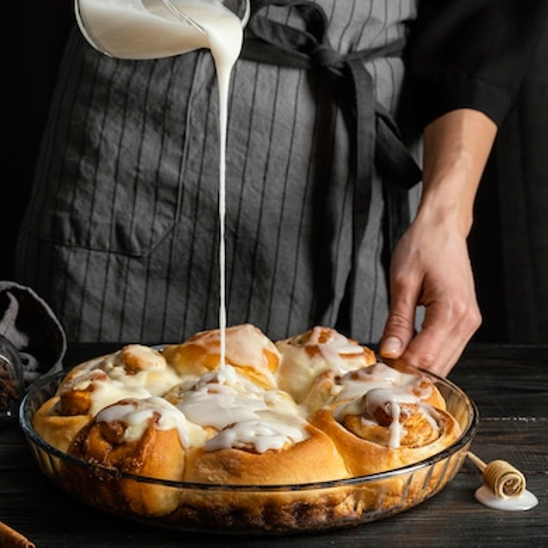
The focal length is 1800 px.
Judging true size, the larger of the small iced pastry at x=101, y=389 and the glass baking dish at x=252, y=496 is the glass baking dish.
Measured end to end, the baked cinnamon rolls in dish at x=246, y=430 is approximately twenty-five centimetres.
The depth of the cinnamon stick at x=0, y=536 is one hundred centimetres.
Seen from the camera, the glass baking dish at x=252, y=496 lies at a depth of one hundred one centimetres.
The depth of the small iced pastry at x=101, y=389 is one hundred twelve centimetres.
